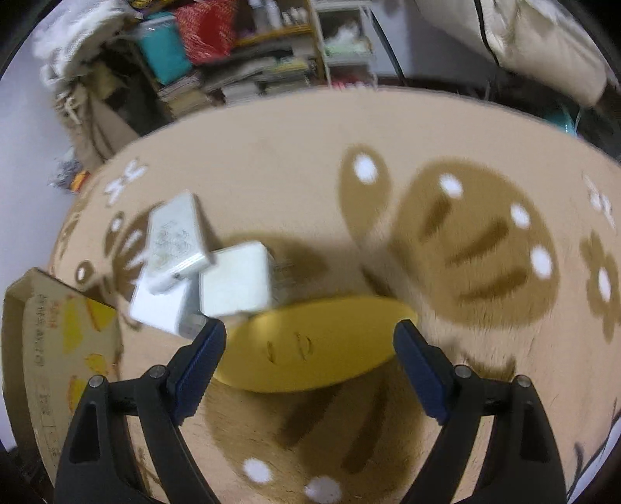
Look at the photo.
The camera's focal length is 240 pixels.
Quick one: depth of pixel [372, 109] in millimetres? Leave out the unit.
236
Estimate, in the real 3D scene, the distance from pixel [375, 417] to pixel [217, 410]. [millimetres] Leave out the unit.
108
Taking depth into account, what's the distance between pixel [386, 309] and pixel [275, 225] in millimetres? Leave out the unit.
105
I'd like to know the distance between pixel [372, 109] and pixel [338, 363]. [millimetres] Leave out the unit.
265
